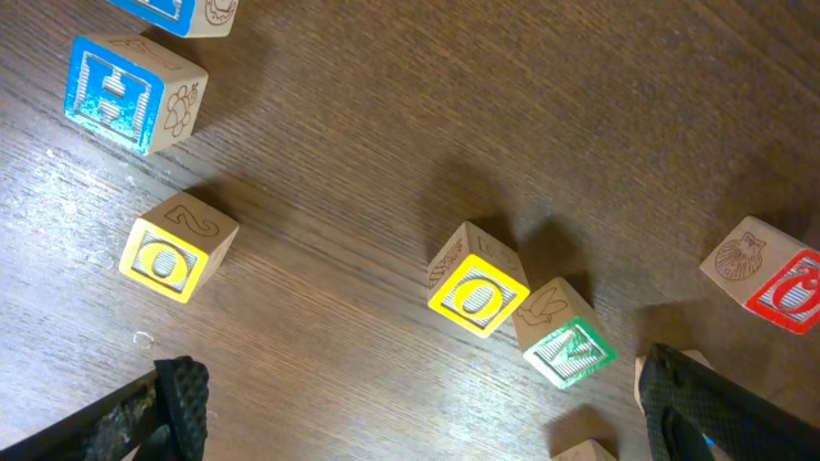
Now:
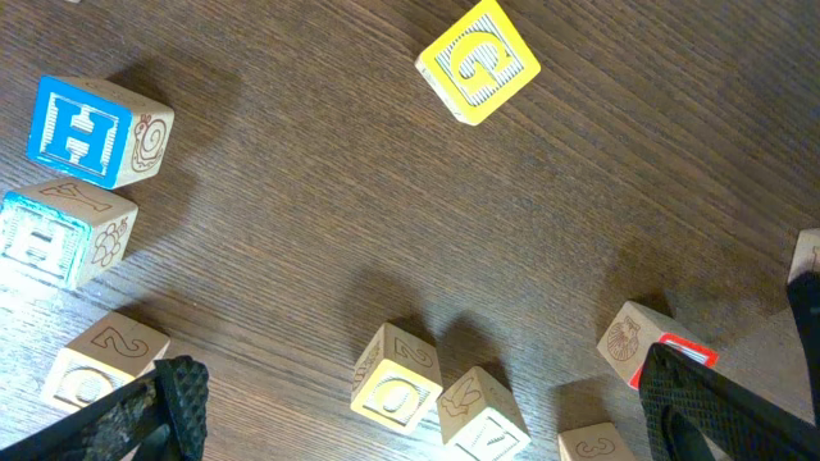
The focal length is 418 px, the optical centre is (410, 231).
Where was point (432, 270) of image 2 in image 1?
[525, 165]
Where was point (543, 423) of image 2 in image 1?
[622, 344]
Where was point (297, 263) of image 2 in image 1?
[376, 148]
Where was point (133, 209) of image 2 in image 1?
[204, 75]
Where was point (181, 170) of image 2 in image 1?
[254, 32]
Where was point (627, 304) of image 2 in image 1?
[747, 219]
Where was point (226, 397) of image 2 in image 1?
[292, 290]
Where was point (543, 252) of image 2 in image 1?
[658, 152]
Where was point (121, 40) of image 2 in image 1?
out of view
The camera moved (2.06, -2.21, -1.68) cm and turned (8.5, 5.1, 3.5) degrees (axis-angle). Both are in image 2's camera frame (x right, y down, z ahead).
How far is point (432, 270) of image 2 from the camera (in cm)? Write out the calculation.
Same point in image 1: (525, 165)
Lens distortion: small
With the camera's turn undone = (525, 165) rotated by (-8.5, -5.1, -3.5) degrees = (482, 223)
Parallax in x = 482 - 432 = 50 px
Pixels from centre = 482 - 410 = 72 px
Depth = (focal length * move right - pixels from centre * move ahead) / parallax = (418 * 2.06 - 72 * (-1.68)) / 50 = (861.08 - (-120.96)) / 50 = 982.04 / 50 = 19.6 cm
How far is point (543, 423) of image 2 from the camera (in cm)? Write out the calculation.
Same point in image 1: (622, 344)
Lens distortion: small
With the camera's turn undone = (622, 344) rotated by (-8.5, -5.1, -3.5) degrees = (595, 395)
Parallax in x = 595 - 543 = 52 px
Pixels from centre = 595 - 410 = 185 px
Depth = (focal length * move right - pixels from centre * move ahead) / parallax = (418 * 2.06 - 185 * (-1.68)) / 52 = (861.08 - (-310.8)) / 52 = 1171.88 / 52 = 22.5 cm
